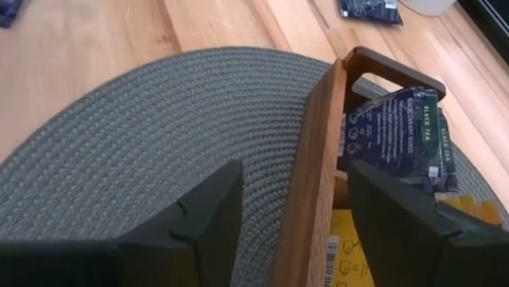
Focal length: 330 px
Horizontal alignment with the dark sachet @ (x=397, y=131) requires moving which way, left or right? right
The dark sachet @ (x=397, y=131): how far in front of the fingers, along the direction the hand points in metres? 0.07 m
